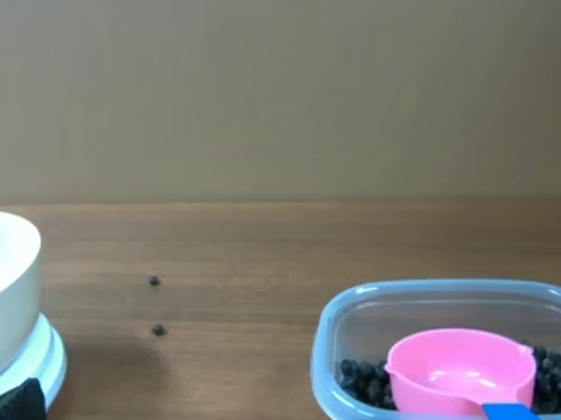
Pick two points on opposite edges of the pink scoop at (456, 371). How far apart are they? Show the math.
Real span ≈ 7.3 cm
Opposite edges: (388, 371), (534, 371)
Span in the image = 534 - 388 = 146 px
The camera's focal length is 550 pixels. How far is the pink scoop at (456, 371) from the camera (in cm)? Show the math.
Distance from the camera = focal length · real span / span in the image = 550 · 7.3 / 146 = 27.5 cm
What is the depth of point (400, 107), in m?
0.59
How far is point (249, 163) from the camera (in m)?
0.63
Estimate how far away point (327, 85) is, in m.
0.58
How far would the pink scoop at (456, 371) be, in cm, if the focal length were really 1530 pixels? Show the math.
Distance from the camera = focal length · real span / span in the image = 1530 · 7.3 / 146 = 76.5 cm
